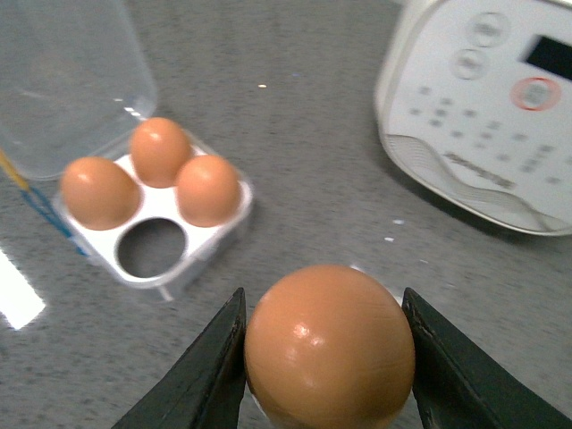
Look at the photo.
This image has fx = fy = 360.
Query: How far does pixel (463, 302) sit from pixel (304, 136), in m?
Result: 0.187 m
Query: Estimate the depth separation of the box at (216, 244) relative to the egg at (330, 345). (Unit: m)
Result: 0.152 m
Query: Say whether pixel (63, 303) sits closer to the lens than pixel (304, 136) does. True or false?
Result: true
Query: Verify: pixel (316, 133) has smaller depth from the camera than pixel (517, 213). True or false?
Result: false
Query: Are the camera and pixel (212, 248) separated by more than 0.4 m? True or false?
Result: false
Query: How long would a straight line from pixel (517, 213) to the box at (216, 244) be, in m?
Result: 0.197 m
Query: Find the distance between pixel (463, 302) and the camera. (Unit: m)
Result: 0.239 m
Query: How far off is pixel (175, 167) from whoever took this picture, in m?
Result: 0.234 m
